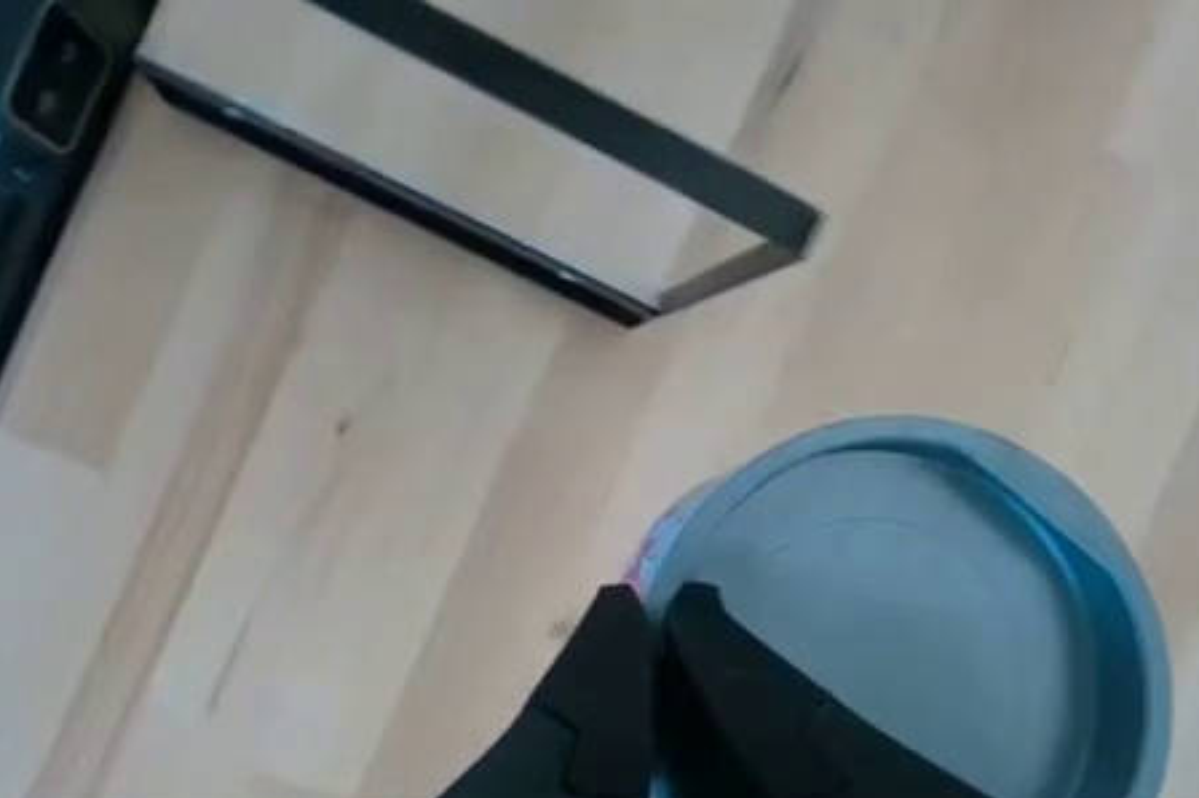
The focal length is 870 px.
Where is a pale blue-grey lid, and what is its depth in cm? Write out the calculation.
Position in the image: (903, 547)
Endpoints: (731, 474), (1168, 708)
Apparent size = √((1168 - 731)² + (708 - 474)²) = 496 px
Actual size ≈ 6.0 cm
Distance from the camera = focal length × actual size / apparent size = 870 × 6.0 / 496 = 10.5 cm
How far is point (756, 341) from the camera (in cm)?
36.9
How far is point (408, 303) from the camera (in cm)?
34.9
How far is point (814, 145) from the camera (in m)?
0.366
